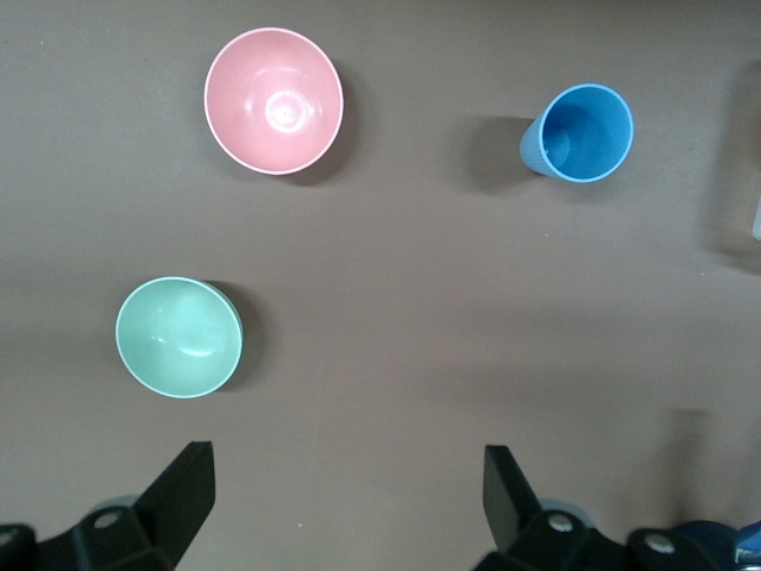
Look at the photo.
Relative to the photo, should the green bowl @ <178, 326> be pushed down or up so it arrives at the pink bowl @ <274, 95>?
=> up
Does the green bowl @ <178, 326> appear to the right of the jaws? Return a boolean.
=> false
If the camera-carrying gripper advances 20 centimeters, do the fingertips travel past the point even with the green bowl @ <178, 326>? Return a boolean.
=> false
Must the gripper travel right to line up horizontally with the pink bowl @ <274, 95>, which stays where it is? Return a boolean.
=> false
